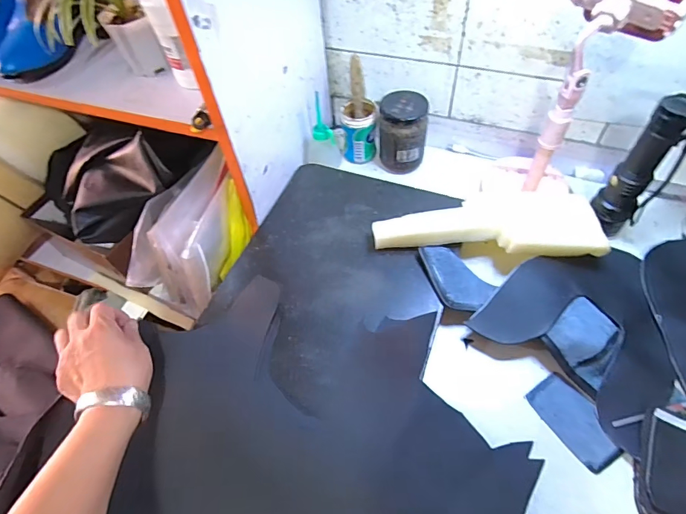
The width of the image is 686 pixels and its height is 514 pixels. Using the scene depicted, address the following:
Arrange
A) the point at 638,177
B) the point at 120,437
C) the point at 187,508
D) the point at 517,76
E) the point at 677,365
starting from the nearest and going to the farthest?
the point at 120,437
the point at 187,508
the point at 677,365
the point at 638,177
the point at 517,76

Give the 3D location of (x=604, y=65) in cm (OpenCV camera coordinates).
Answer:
(30.9, -22.7, 49.0)

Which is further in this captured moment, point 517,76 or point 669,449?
point 517,76

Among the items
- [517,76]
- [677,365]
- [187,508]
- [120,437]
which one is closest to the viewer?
[120,437]

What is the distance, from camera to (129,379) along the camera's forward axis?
0.37 m

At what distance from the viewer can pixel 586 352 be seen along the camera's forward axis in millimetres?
418

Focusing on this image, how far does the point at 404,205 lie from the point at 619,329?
27.6 centimetres

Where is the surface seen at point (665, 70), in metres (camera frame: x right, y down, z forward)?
(0.365, -0.211, 0.468)

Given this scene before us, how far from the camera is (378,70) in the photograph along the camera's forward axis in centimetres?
60.5

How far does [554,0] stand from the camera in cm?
45.5

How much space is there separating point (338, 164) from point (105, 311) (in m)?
0.38

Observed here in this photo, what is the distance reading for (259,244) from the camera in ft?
1.75

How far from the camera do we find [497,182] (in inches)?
22.56

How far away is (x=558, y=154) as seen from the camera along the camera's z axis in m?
0.60

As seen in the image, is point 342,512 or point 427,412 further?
point 427,412

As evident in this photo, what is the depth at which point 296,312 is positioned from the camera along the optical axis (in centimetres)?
46.8

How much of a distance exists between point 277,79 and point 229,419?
0.39 meters

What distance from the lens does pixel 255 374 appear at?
42.2 cm

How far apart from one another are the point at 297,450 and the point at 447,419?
144mm

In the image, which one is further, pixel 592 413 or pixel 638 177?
pixel 638 177

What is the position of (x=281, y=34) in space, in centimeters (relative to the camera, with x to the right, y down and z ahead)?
(-7.2, -26.1, 48.4)

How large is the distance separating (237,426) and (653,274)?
48.7 centimetres

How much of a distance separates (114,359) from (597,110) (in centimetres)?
62.5
